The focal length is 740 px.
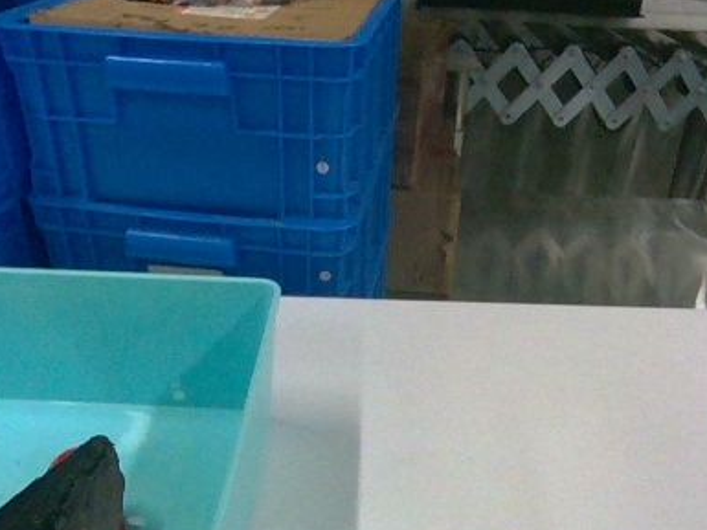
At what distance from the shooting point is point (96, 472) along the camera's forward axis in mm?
88

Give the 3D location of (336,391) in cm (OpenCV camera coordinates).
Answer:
(-1.3, 9.1, 52.2)

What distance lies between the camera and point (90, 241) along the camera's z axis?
0.703 metres

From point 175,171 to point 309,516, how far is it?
0.361 m

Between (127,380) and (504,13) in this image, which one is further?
(504,13)

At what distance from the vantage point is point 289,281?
0.693 metres

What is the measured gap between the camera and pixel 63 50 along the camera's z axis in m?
0.624

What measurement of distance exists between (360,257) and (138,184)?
21.8 centimetres

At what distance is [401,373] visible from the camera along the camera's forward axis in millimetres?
545

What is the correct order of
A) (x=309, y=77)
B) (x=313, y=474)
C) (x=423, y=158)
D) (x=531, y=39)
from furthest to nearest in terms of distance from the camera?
(x=531, y=39), (x=423, y=158), (x=309, y=77), (x=313, y=474)

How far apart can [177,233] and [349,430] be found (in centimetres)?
29.1

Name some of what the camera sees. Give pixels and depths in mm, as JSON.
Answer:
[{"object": "folding conveyor", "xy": [603, 107], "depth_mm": 1544}, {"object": "blue box", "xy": [223, 398], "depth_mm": 487}]

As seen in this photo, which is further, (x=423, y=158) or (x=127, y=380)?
(x=423, y=158)

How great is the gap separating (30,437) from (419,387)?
26.2 cm

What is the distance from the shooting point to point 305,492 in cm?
43.3

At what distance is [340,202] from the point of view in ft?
2.158

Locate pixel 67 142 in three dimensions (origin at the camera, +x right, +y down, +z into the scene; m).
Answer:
(-0.257, -0.109, 0.664)

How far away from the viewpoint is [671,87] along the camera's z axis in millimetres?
1588
